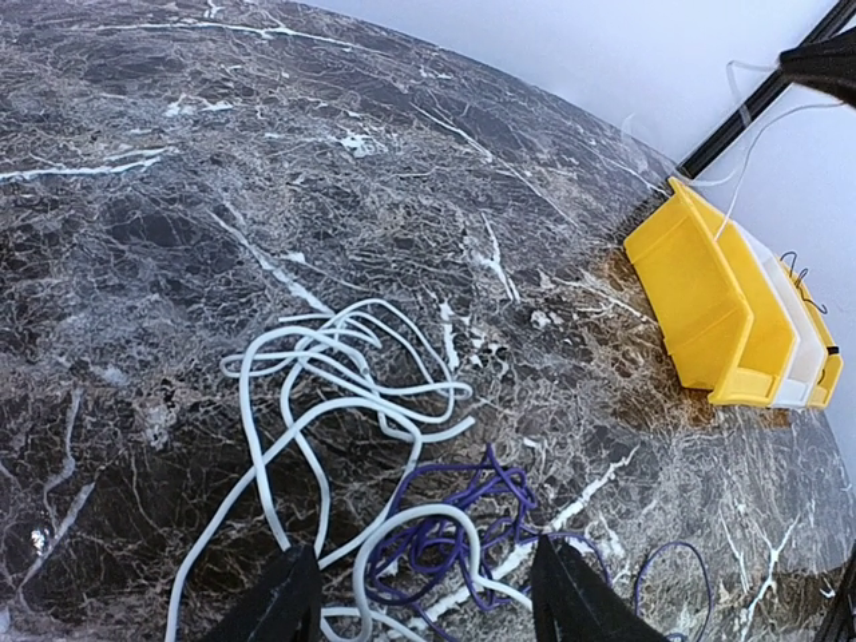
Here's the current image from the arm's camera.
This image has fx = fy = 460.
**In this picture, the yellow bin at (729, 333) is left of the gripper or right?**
right

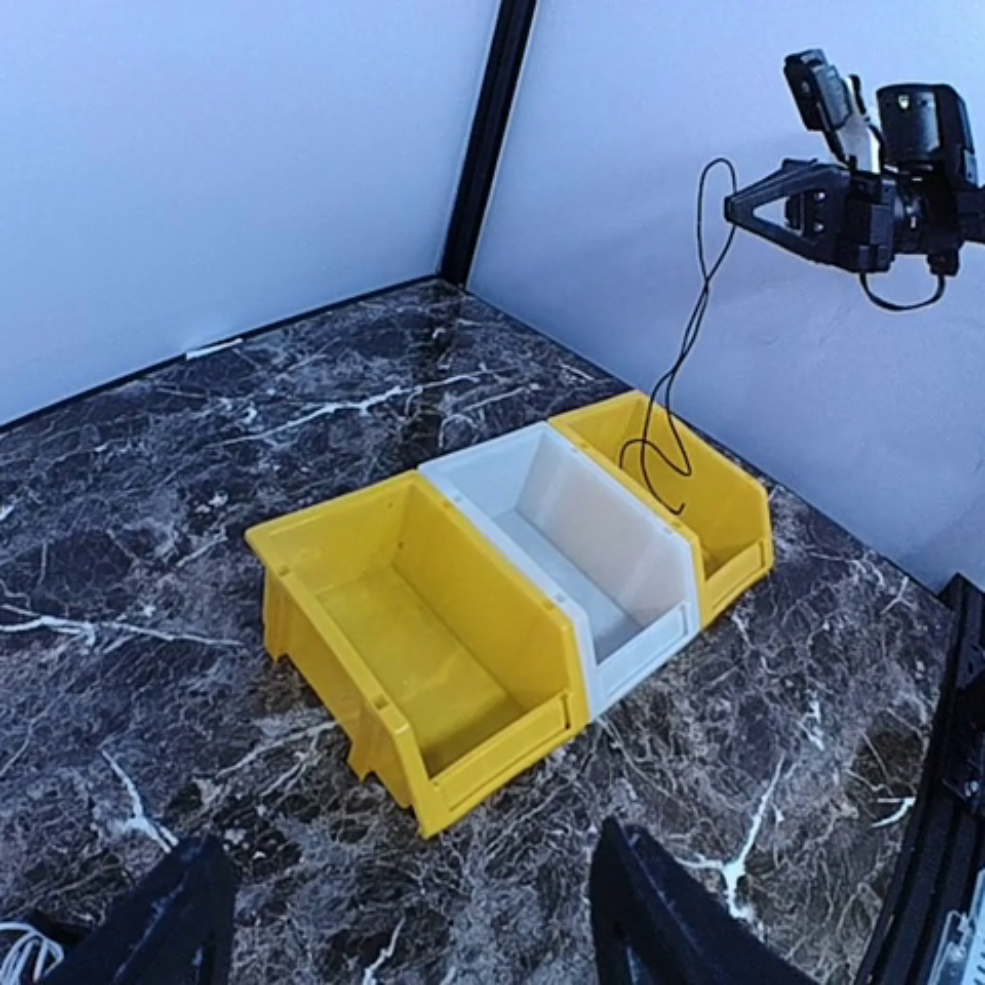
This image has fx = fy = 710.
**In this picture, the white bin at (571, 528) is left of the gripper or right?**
right

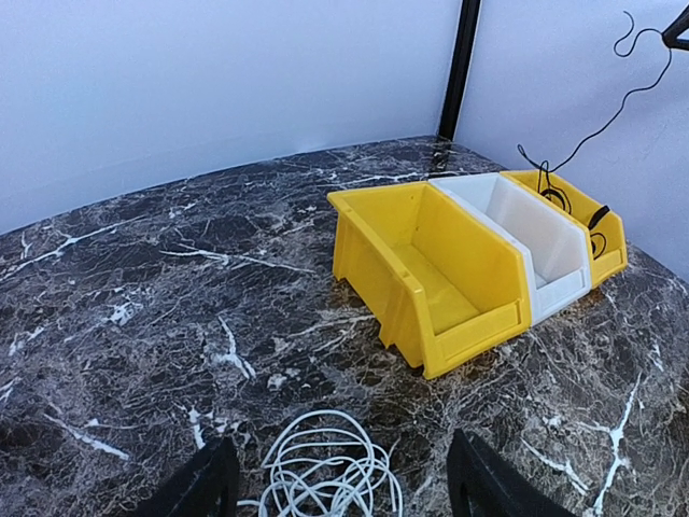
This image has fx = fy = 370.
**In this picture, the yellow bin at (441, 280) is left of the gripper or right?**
right

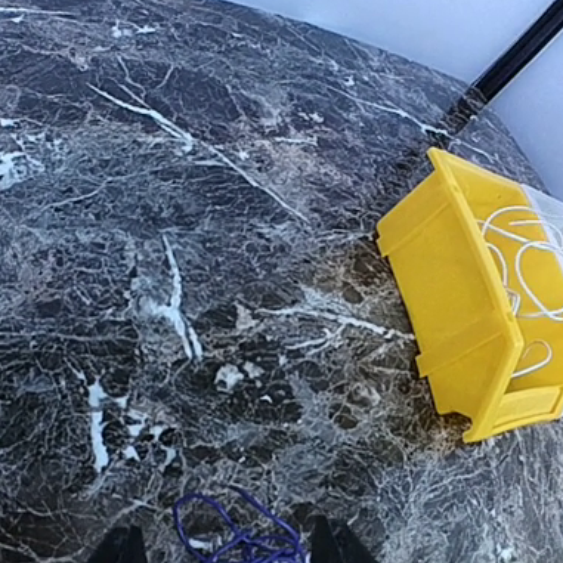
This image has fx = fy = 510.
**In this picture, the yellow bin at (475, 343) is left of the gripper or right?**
right

